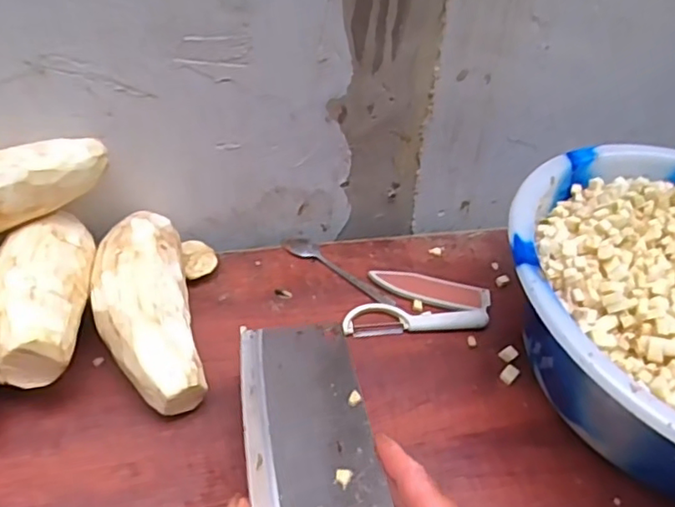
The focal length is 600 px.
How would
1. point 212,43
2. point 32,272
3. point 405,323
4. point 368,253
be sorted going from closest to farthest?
point 32,272
point 212,43
point 405,323
point 368,253

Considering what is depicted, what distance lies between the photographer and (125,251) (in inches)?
19.32

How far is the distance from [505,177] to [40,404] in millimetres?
527

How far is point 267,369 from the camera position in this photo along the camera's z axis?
442mm

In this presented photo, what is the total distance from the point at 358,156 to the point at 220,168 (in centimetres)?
14.2

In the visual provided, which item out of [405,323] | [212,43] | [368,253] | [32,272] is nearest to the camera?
[32,272]

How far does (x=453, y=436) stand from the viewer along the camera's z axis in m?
0.49

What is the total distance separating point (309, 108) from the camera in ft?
1.85

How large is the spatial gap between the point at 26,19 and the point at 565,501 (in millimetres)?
548

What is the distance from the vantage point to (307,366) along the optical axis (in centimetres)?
44.5

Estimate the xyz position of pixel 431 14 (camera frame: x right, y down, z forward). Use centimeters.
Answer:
(8.6, -21.8, 54.6)

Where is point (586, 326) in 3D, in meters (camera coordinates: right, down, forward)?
(0.184, 0.054, 0.444)

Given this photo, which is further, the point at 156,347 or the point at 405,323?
the point at 405,323

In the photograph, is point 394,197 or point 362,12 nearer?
point 362,12

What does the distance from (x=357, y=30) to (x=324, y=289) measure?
9.48 inches

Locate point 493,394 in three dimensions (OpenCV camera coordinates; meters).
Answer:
(0.135, 0.122, 0.524)

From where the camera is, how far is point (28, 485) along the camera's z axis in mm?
421

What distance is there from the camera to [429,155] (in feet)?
2.12

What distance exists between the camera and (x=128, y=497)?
42.2 centimetres

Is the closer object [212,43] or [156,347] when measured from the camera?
[156,347]

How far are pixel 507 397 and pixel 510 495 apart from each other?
8.6cm

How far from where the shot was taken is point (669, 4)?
2.021 feet

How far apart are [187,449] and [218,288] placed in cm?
16.2
